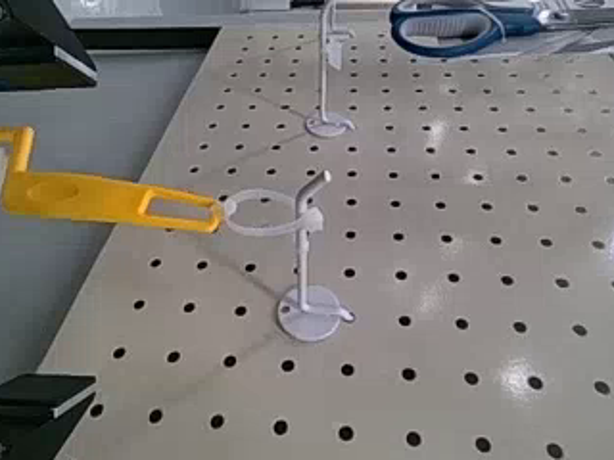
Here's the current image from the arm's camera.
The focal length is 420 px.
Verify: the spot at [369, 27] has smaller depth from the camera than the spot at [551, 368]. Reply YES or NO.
NO
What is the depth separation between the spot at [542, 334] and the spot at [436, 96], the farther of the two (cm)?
15.1
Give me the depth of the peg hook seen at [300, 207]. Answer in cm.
15.3
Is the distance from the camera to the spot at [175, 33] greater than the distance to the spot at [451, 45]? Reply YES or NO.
YES
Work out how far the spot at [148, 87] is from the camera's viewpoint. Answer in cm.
45.2
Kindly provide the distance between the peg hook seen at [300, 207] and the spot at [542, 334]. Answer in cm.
14.5
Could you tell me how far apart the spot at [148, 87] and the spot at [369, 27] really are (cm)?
25.3
